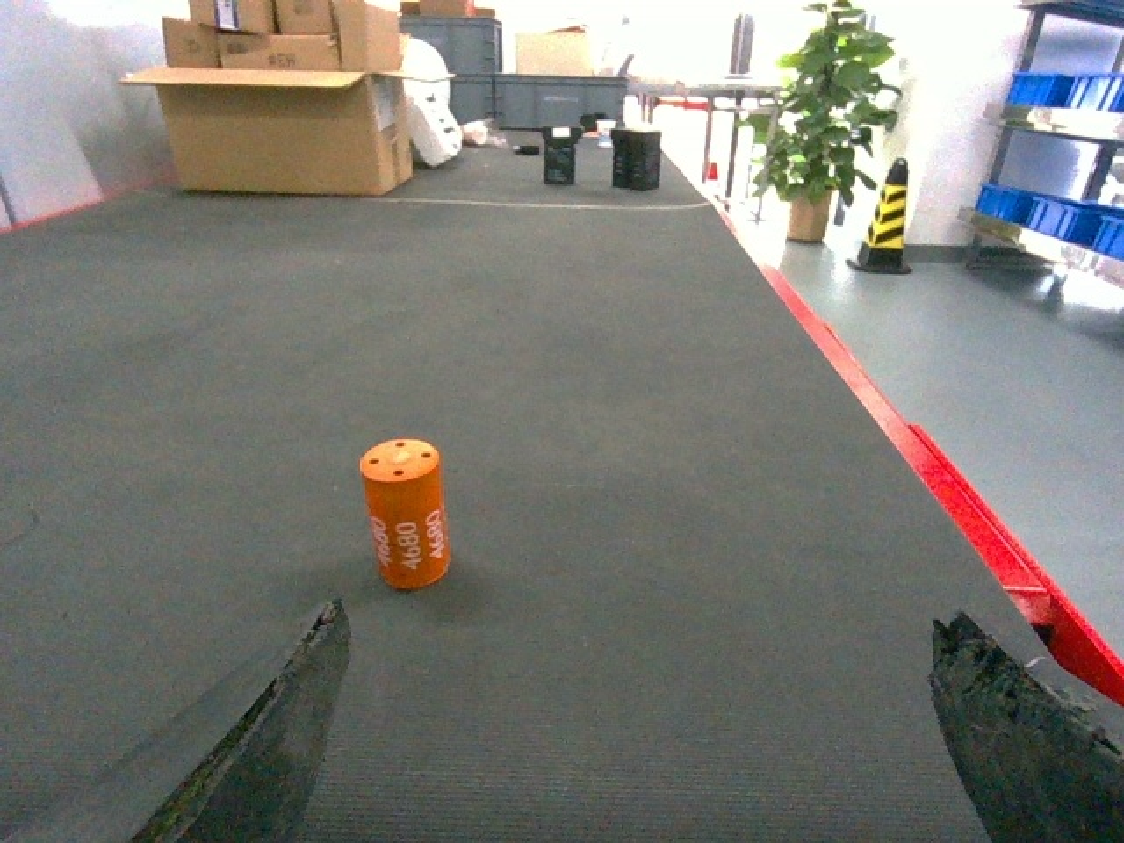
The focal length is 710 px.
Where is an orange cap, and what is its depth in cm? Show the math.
Location: (406, 513)
Opposite edges: (395, 440), (422, 587)
Apparent size = √((422 - 395)² + (587 - 440)²) = 149 px
True size ≈ 8.9 cm
Distance from the camera = focal length · true size / apparent size = 710 · 8.9 / 149 = 42.4 cm
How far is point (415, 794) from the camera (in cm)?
31.3
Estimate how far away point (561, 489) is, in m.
0.517
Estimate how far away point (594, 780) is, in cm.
31.5
